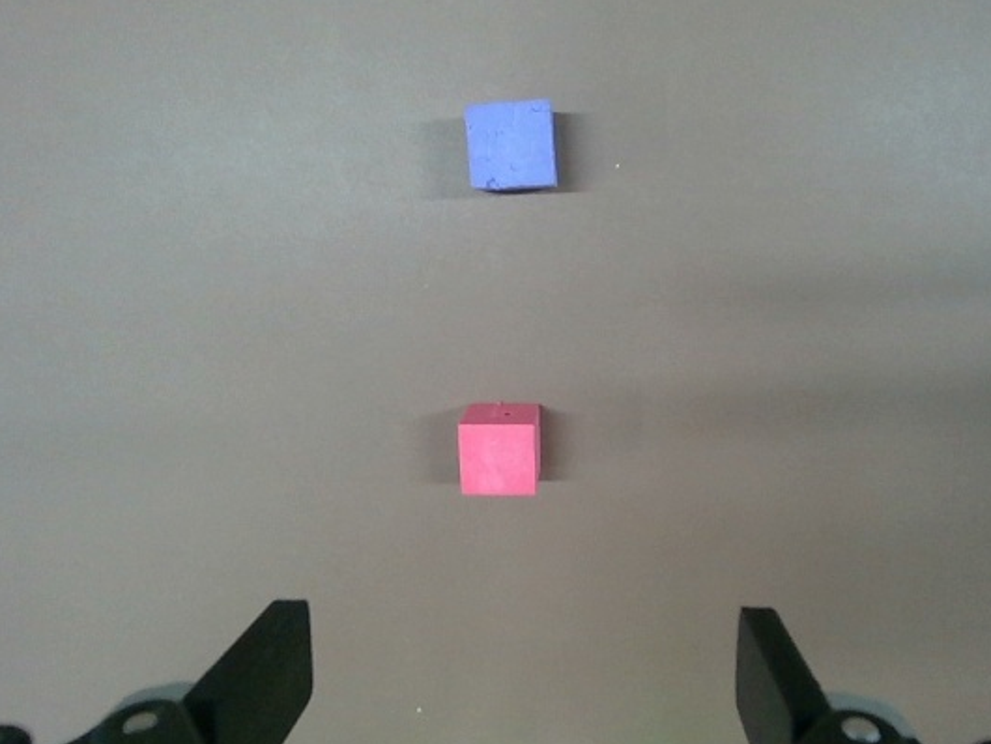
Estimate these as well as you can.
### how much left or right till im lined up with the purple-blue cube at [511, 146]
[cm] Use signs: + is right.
-3.3

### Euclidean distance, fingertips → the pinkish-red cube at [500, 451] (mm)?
411

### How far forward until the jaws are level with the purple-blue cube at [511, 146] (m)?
0.372

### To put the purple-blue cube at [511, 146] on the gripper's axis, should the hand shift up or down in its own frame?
up

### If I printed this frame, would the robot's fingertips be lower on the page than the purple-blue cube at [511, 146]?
yes

